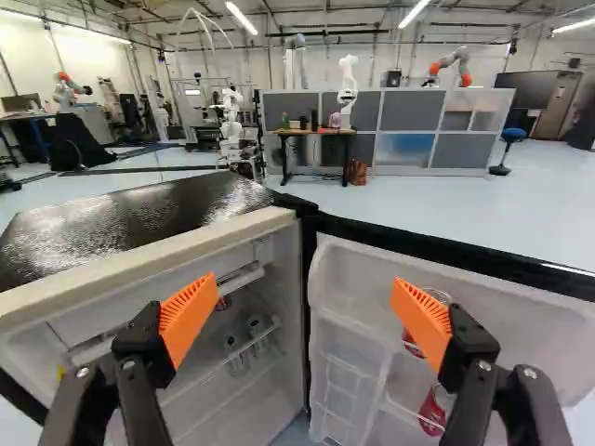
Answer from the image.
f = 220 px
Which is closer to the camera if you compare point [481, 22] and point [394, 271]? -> It's point [394, 271].
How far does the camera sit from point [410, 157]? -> About 3.510 m.
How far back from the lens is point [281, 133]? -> Looks like 2.826 m.
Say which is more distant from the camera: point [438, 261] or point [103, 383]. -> point [438, 261]
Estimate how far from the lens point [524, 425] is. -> It's about 0.083 m away.
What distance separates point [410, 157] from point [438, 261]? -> About 3.727 m, straight-line.
